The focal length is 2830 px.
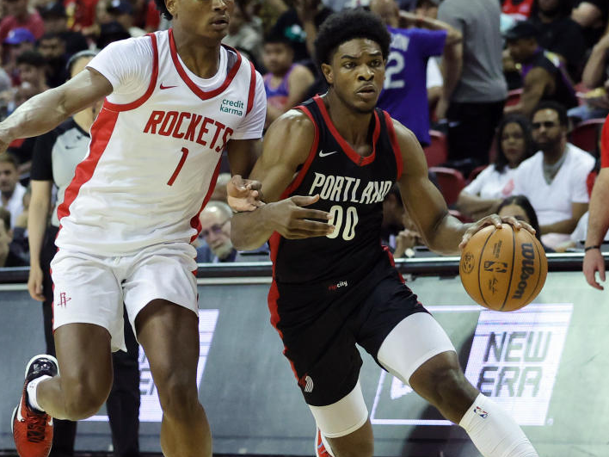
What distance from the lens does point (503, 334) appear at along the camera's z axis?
16741mm

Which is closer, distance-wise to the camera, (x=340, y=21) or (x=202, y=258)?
(x=340, y=21)

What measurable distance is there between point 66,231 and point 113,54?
98 cm

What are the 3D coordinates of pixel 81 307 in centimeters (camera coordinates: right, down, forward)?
(-86, 31, 1095)

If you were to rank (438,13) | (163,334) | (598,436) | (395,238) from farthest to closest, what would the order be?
1. (438,13)
2. (395,238)
3. (598,436)
4. (163,334)

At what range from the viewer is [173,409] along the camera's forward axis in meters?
10.5

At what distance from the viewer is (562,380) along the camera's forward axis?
16238mm

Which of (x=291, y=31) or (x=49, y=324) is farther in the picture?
(x=291, y=31)

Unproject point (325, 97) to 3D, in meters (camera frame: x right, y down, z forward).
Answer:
(0.09, -0.55, 11.84)

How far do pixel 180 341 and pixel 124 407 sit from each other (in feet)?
20.2

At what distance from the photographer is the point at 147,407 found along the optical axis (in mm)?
18746

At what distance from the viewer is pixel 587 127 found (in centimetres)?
2343

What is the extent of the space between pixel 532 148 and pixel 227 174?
111 inches

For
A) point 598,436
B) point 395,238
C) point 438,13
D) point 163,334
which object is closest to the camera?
point 163,334

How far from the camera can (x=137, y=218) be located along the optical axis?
11097 mm

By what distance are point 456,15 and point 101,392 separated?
13993 mm

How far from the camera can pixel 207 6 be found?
36.0ft

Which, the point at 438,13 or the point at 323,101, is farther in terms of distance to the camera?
the point at 438,13

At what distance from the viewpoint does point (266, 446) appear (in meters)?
17.6

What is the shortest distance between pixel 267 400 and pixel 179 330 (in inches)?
282

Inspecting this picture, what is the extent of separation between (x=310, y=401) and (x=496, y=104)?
41.9 feet

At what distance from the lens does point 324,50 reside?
11748 millimetres

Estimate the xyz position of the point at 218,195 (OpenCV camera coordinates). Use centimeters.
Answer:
(-68, -26, 2227)
